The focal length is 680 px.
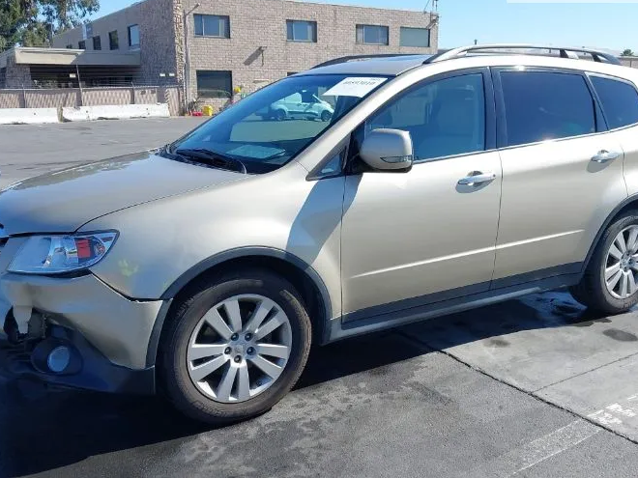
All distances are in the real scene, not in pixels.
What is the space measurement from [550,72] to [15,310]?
11.7ft

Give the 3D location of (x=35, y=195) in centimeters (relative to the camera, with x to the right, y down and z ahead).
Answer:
(-144, -22, 350)

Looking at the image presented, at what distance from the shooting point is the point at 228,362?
3.41 m

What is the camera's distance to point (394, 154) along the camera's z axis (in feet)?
11.7

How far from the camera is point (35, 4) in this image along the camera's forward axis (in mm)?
59699

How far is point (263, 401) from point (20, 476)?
1.18m

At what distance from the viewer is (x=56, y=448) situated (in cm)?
329

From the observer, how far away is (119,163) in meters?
4.16

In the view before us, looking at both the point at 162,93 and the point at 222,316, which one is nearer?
the point at 222,316

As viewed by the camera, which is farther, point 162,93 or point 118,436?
point 162,93

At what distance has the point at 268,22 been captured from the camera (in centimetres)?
4320

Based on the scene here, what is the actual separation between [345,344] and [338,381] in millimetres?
622

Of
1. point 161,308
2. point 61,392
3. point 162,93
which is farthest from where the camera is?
point 162,93

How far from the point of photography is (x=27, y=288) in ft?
10.2

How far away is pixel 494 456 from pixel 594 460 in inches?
18.0

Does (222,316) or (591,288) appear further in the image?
(591,288)

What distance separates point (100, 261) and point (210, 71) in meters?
41.1

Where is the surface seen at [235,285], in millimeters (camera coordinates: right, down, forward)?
(-404, 225, 3301)

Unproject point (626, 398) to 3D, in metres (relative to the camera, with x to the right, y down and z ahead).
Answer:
(1.70, 0.88, 3.74)

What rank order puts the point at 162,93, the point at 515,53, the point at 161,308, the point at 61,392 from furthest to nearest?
the point at 162,93, the point at 515,53, the point at 61,392, the point at 161,308

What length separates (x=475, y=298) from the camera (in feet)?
14.0

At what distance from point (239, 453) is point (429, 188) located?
177cm

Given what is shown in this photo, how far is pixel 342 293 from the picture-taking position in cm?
369
